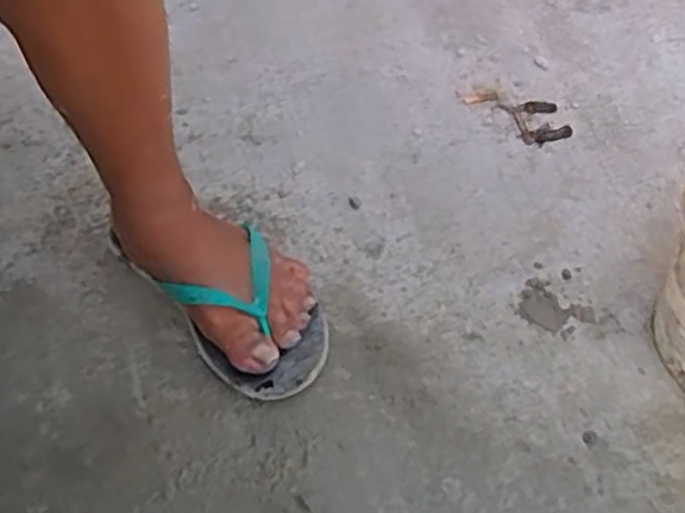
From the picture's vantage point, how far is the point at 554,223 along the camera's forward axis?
746mm

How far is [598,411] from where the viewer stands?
1.994 feet

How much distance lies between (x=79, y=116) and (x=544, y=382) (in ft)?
1.40

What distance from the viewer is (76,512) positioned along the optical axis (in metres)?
0.58

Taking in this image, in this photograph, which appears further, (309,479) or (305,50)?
(305,50)

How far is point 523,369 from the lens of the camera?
637 millimetres

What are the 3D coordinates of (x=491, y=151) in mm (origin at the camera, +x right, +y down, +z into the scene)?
(174, -121, 821)

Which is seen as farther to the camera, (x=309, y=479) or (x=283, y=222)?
(x=283, y=222)

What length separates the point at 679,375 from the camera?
612mm

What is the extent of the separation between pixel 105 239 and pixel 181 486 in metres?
0.27

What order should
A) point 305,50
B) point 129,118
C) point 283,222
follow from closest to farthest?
1. point 129,118
2. point 283,222
3. point 305,50

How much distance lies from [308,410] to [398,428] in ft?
0.24

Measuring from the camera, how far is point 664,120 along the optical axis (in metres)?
0.86

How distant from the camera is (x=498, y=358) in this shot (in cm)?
64.6

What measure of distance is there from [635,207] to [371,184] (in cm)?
28.8

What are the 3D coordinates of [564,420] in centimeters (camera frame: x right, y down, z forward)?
(18.7, 13.7, 60.4)

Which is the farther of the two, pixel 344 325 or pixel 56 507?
pixel 344 325

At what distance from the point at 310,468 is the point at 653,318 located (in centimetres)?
33.4

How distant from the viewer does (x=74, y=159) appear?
0.82 metres

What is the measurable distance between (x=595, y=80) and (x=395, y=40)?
0.27m

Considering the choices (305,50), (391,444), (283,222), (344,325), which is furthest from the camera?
(305,50)

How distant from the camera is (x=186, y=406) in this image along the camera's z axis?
0.63 meters

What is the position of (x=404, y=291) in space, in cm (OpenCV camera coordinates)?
(6.2, 3.2, 69.6)
